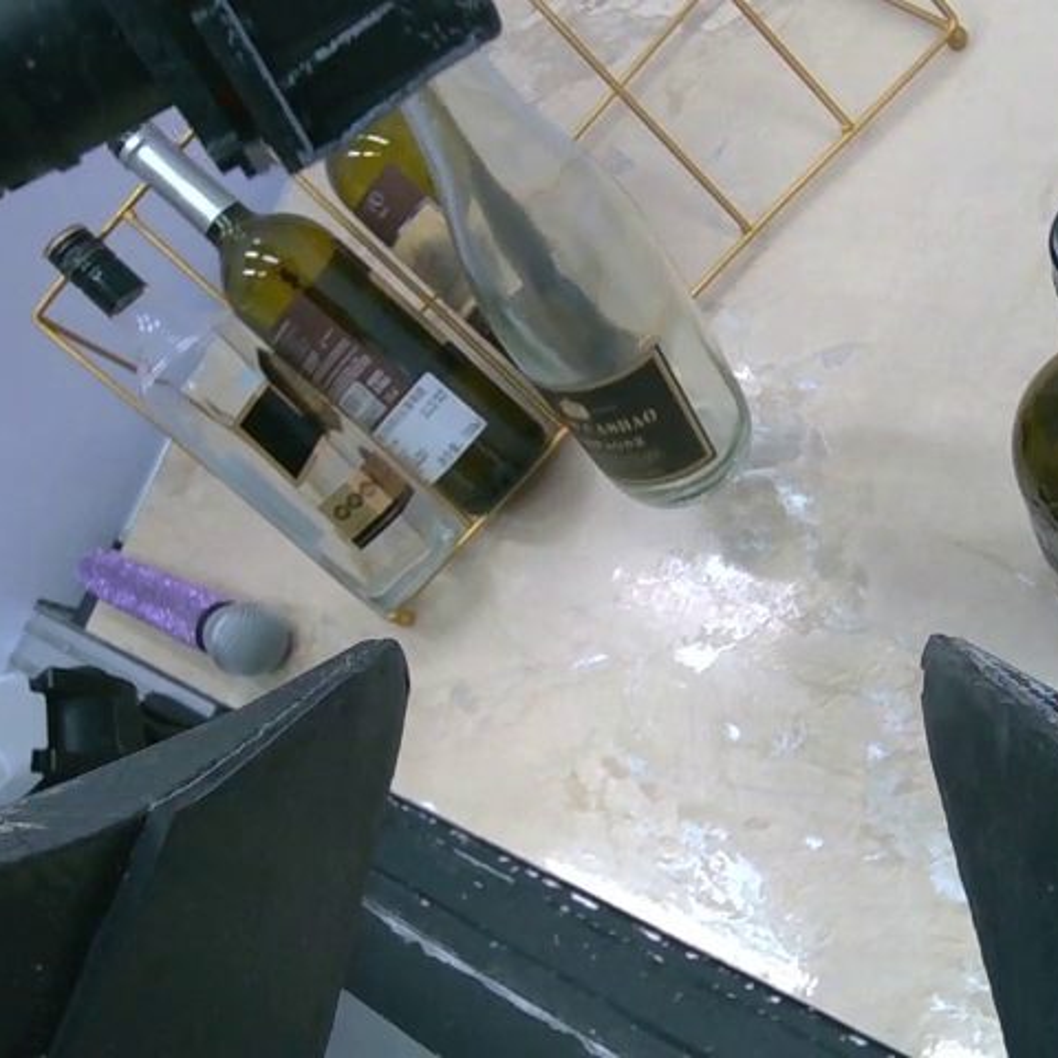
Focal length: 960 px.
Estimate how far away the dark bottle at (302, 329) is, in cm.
55.0
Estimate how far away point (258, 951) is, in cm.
9.3
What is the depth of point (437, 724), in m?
0.599
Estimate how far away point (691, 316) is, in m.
0.417
